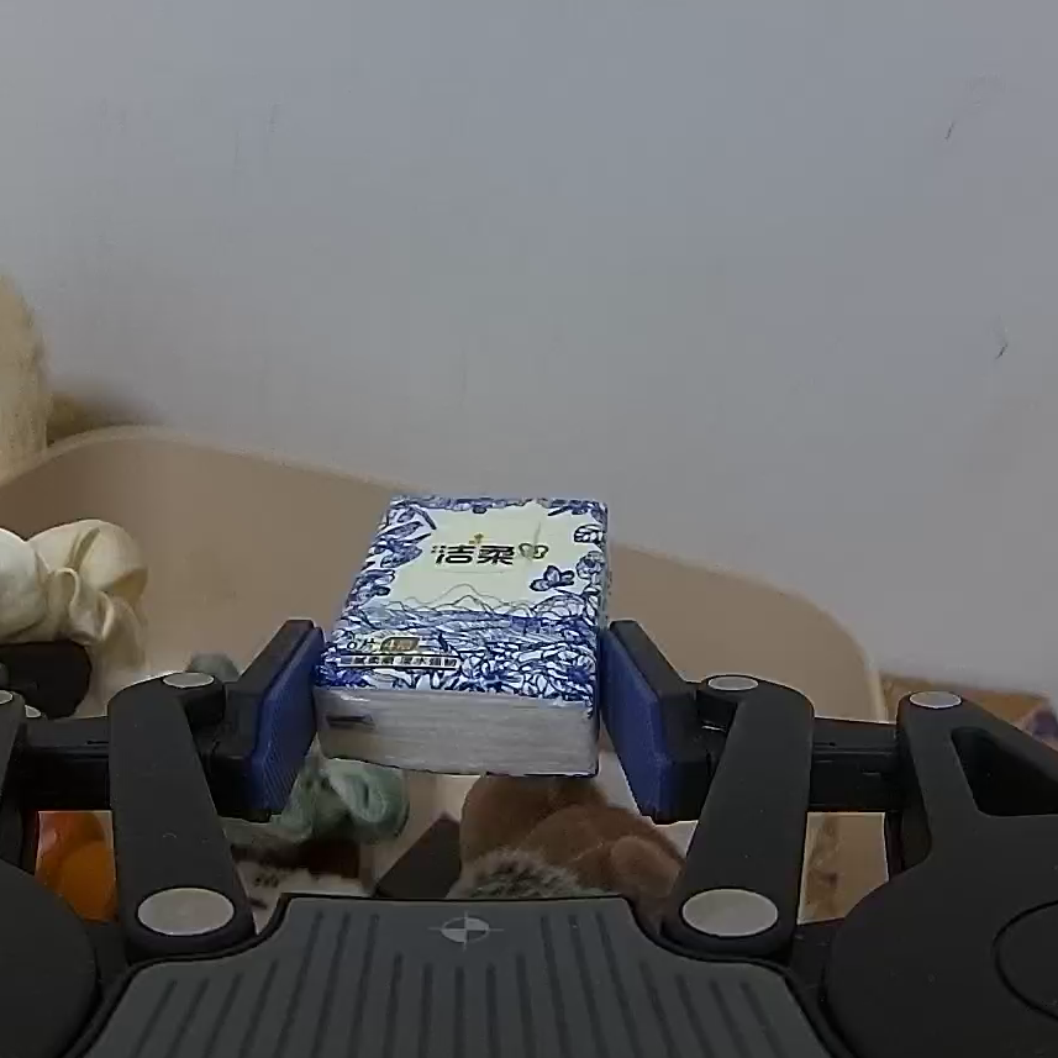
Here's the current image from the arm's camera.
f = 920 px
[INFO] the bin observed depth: 0.292 meters
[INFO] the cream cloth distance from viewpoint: 0.193 meters
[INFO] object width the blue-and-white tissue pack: 0.042 meters
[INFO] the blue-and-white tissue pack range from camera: 0.137 meters
